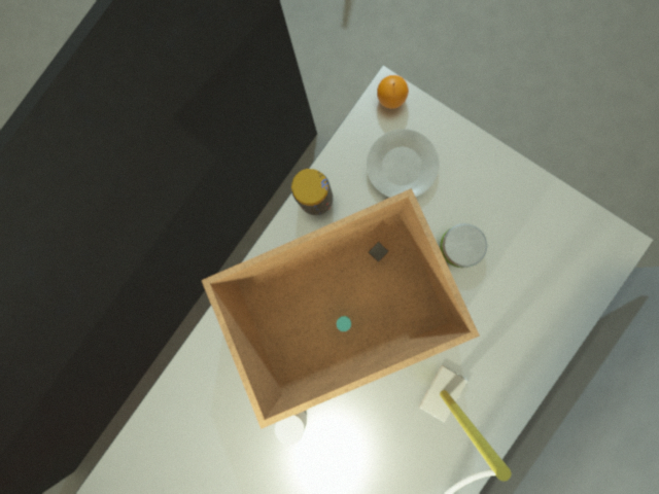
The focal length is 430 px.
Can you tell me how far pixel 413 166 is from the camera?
88.0 centimetres

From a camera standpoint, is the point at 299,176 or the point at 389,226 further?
the point at 389,226

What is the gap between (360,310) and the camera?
86.5 cm

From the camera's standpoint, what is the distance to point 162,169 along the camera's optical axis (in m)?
0.97

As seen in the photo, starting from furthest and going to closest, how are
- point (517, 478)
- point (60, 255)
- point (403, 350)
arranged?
point (517, 478), point (60, 255), point (403, 350)

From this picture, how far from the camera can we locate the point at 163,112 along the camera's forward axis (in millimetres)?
852

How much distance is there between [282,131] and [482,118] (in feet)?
2.85

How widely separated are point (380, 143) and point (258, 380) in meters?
0.51

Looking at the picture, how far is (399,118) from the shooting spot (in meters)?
0.89

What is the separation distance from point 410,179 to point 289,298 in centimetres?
34.4

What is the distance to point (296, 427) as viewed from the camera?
0.81 m

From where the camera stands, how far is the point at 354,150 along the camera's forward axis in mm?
895

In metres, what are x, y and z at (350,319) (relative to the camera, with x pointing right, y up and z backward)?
(0.042, -0.145, -0.865)

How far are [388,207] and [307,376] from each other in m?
0.38

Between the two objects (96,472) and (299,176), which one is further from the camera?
(96,472)

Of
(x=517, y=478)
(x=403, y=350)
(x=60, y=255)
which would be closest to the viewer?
(x=403, y=350)

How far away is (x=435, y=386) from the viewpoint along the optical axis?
0.83m

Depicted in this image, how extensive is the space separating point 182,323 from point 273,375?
1089 mm

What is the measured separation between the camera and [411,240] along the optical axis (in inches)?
34.22

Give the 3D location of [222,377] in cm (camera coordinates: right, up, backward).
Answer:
(-21.6, -26.4, -87.6)

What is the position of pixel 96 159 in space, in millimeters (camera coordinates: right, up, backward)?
(-414, 156, -769)

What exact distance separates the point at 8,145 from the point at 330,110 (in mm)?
1392
